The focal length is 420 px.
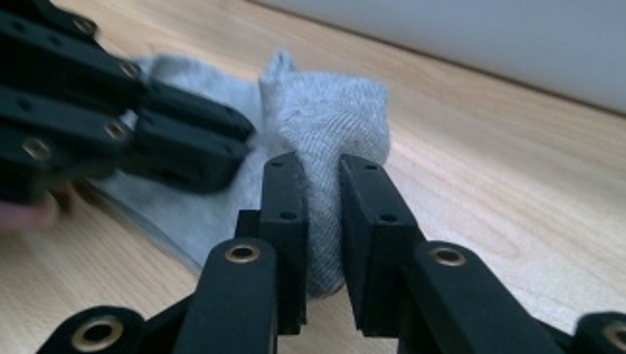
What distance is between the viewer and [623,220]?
14.1 centimetres

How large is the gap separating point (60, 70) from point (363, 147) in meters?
0.090

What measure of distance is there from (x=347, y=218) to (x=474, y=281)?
0.104 ft

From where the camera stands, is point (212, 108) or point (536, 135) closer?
point (212, 108)

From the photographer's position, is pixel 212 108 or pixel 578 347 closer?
pixel 578 347

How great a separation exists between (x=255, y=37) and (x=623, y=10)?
0.498 feet

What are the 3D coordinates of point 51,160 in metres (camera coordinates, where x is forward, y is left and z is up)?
(0.103, 0.068, 0.004)

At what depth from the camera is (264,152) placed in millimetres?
130

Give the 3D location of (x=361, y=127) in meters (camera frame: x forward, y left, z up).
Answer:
(0.103, -0.012, 0.012)

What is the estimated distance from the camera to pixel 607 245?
137mm

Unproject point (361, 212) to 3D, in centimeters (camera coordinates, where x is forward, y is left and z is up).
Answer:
(7.9, -0.9, -0.7)

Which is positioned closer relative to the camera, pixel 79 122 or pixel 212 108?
pixel 79 122

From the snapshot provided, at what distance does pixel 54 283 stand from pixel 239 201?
7.8 centimetres

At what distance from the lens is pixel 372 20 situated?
0.636 ft

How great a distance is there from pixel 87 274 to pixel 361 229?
11.5 centimetres

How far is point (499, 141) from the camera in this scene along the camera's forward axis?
0.537 ft

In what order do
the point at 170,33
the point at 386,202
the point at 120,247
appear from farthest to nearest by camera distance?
the point at 170,33, the point at 120,247, the point at 386,202

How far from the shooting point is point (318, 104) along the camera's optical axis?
0.335 feet

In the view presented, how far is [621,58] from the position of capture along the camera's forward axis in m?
0.145

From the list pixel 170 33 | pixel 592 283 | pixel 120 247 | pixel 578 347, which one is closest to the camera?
pixel 578 347

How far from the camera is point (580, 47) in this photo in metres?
0.150

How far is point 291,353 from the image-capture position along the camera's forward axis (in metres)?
0.125

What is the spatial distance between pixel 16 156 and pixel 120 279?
62mm
